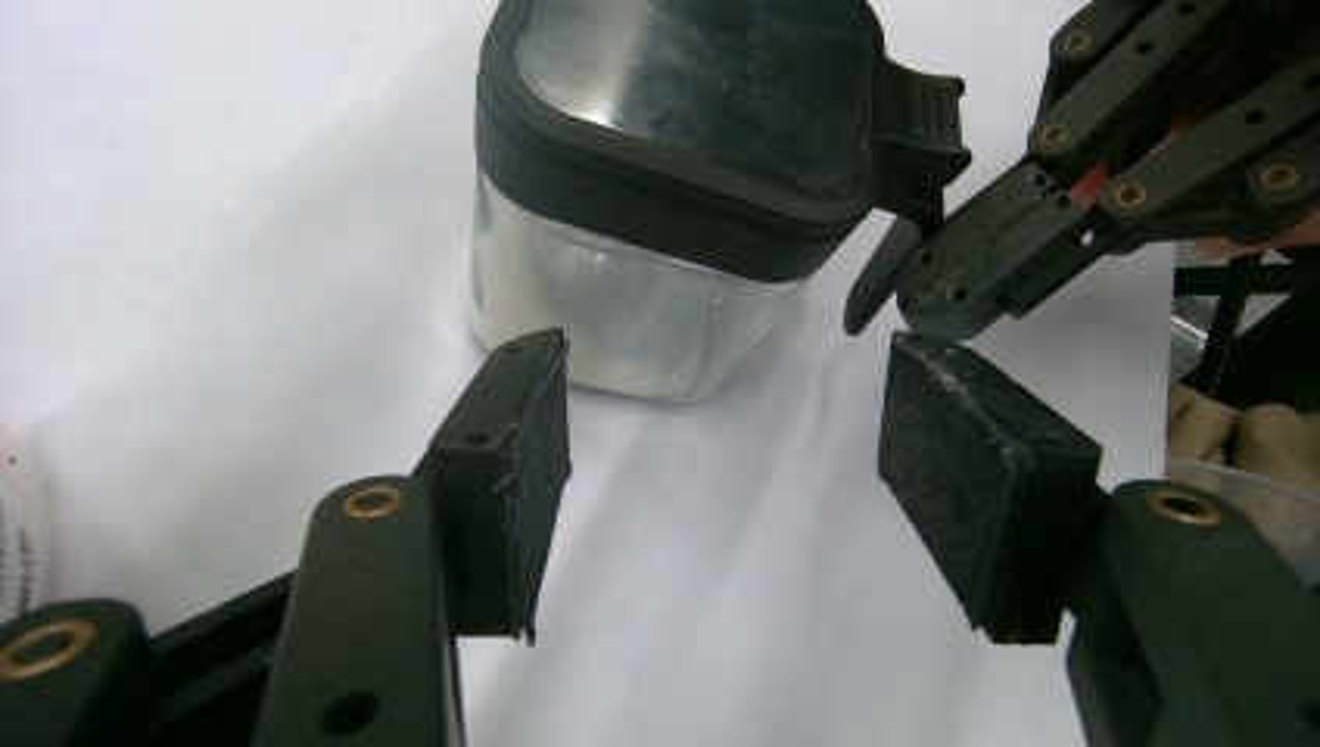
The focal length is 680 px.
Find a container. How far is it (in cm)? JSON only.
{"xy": [695, 150], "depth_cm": 11.2}
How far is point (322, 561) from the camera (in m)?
0.061
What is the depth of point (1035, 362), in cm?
23.4
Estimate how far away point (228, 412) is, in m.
0.158
